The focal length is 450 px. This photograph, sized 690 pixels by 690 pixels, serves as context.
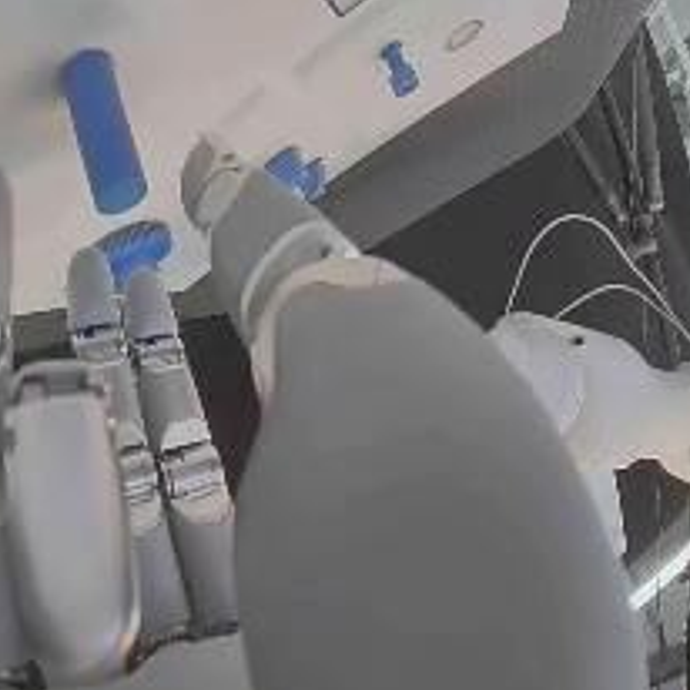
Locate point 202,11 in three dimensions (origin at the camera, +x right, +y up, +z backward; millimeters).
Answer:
(-45, 92, -132)

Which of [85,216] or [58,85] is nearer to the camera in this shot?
[58,85]

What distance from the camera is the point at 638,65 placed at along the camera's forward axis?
0.579 meters

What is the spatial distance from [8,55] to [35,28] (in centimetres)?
1.1

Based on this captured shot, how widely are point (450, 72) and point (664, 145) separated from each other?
50.47 inches

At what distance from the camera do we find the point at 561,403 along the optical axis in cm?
34.6

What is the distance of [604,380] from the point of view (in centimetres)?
38.1

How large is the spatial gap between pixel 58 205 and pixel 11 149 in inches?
2.10

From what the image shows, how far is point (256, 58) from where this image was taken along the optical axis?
171mm

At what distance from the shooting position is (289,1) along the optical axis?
0.494 ft

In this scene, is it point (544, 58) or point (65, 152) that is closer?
point (65, 152)

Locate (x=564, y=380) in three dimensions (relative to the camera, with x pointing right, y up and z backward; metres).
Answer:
(0.179, -0.022, -0.348)

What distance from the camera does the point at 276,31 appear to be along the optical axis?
163 millimetres

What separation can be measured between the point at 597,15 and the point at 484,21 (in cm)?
14.4

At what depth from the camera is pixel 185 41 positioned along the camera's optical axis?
0.141 meters

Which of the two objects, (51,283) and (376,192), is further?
(376,192)

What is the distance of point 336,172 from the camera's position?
0.354 meters
